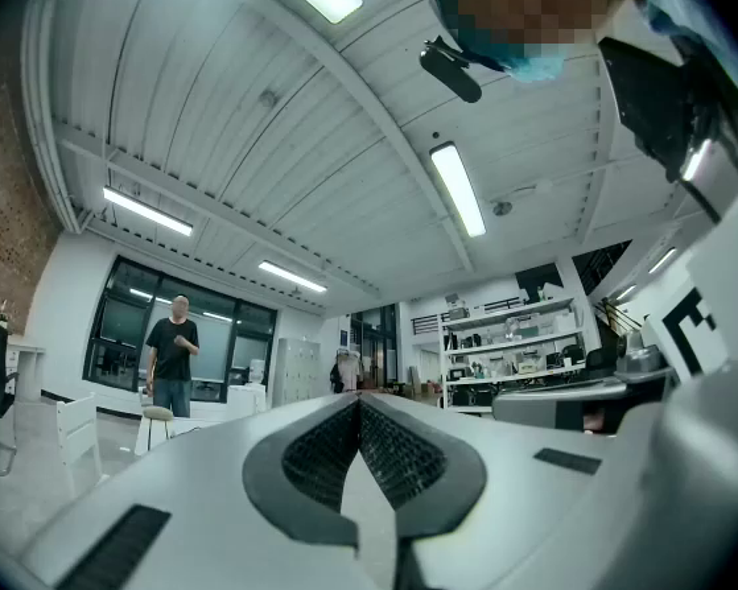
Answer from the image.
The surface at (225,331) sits 347.5 centimetres from the camera.
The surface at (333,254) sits 301.6 centimetres from the camera.
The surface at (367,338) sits 682.6 centimetres from the camera.
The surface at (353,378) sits 521.8 centimetres from the camera.
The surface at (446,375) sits 268.6 centimetres from the camera.
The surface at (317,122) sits 125.4 centimetres from the camera.
